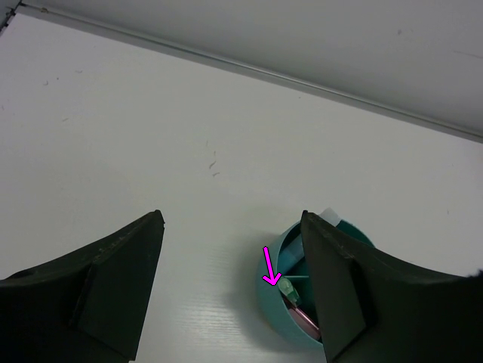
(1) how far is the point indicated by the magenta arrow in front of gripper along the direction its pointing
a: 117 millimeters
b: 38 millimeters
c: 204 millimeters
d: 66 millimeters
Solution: b
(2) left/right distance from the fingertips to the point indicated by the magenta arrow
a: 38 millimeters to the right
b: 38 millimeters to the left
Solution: a
